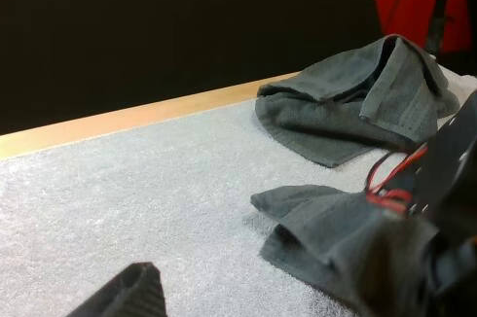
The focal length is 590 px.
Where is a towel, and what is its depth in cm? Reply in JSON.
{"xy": [380, 94], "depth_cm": 69.1}
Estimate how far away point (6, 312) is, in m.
0.477
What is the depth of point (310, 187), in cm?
59.6
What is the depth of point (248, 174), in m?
0.654
